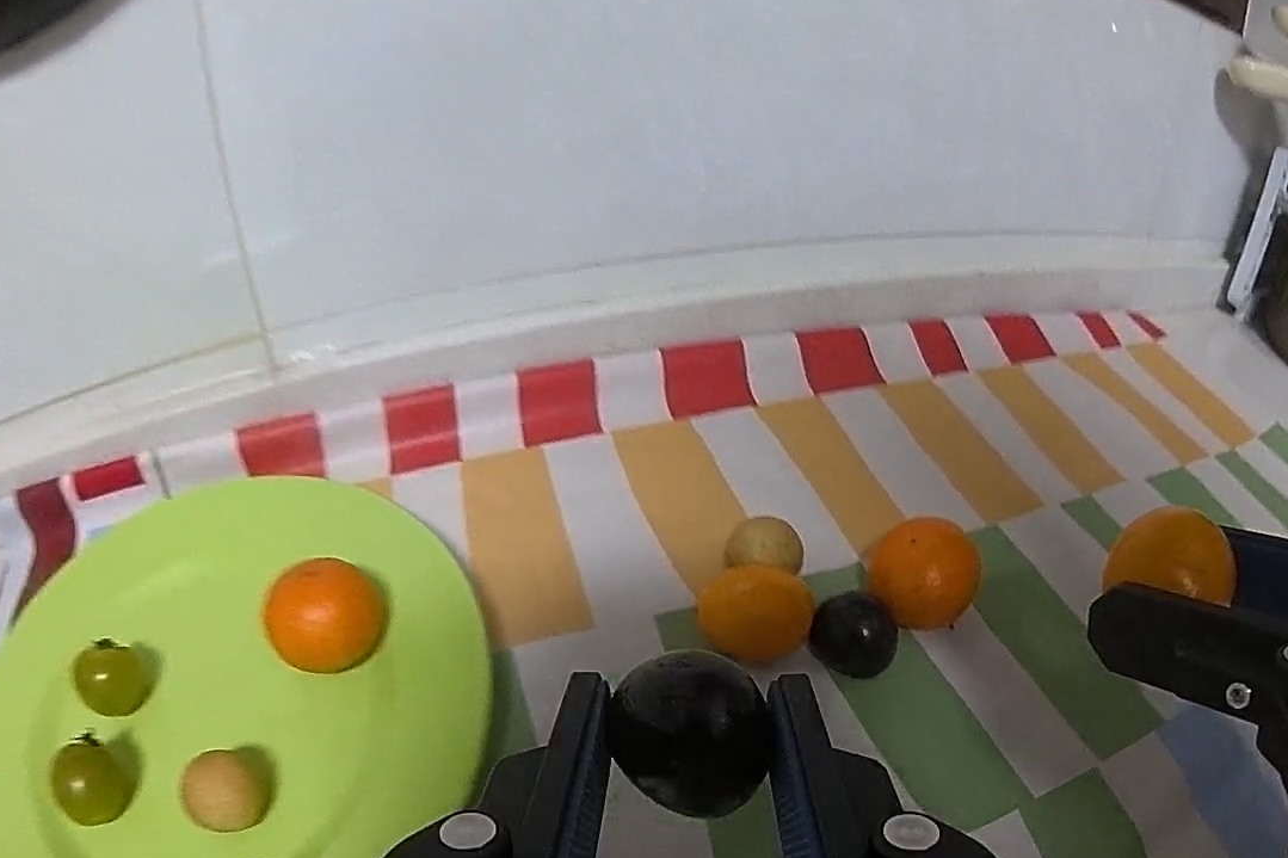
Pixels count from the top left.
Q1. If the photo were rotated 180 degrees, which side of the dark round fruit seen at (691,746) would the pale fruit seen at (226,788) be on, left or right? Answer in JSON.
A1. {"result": "right"}

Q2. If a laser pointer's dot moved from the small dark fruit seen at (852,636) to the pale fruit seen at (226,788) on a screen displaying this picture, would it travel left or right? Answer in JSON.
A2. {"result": "left"}

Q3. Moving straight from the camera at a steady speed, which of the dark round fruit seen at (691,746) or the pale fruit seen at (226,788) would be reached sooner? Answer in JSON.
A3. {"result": "the dark round fruit"}

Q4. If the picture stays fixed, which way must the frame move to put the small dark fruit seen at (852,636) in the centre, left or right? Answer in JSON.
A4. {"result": "right"}

